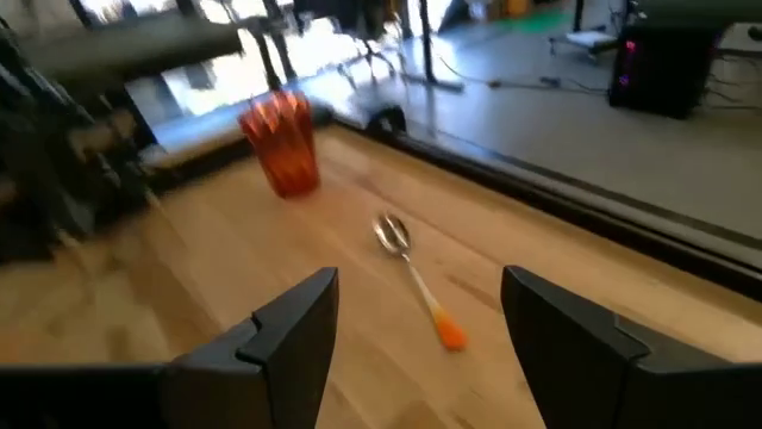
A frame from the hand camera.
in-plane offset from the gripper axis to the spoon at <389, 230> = left 1 cm, then down 10 cm
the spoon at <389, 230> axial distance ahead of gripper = 28 cm
